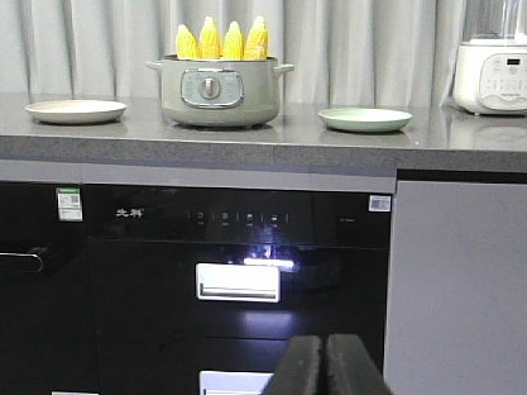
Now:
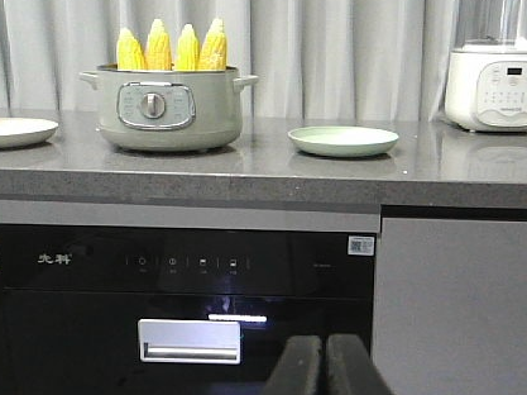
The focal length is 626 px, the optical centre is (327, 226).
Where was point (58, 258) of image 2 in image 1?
[133, 212]
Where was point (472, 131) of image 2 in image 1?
[476, 114]
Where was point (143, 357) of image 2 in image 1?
[199, 296]
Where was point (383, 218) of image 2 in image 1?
[398, 180]
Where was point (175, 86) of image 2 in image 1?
[226, 72]
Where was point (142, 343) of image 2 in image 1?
[198, 284]
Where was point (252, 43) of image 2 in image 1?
[284, 38]
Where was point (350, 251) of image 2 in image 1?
[371, 208]
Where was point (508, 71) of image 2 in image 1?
[508, 62]
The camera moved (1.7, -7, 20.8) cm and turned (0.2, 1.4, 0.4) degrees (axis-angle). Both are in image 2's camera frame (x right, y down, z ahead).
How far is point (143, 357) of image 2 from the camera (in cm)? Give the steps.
In image 1: (199, 296)
Lens distortion: small
Without the rotation = (199, 296) rotated by (-0.2, -1.4, -0.4) degrees = (183, 300)
Disparity in y = 300 − 357 = -57 px
Pixels from centre = 300 − 226 = 74 px
Depth = (focal length × move down − pixels from centre × move ahead) / disparity = (626 × (-7) − 74 × 20.8) / (-57) = (-4382 − 1539.2) / (-57) = -5921.2 / (-57) = 103.9 cm
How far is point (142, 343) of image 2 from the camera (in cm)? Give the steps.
In image 1: (198, 284)
Lens distortion: small
Without the rotation = (198, 284) rotated by (-0.2, -1.4, -0.4) degrees = (182, 287)
Disparity in y = 287 − 343 = -56 px
Pixels from centre = 287 − 226 = 61 px
Depth = (focal length × move down − pixels from centre × move ahead) / disparity = (626 × (-7) − 61 × 20.8) / (-56) = (-4382 − 1268.8) / (-56) = -5650.8 / (-56) = 100.9 cm
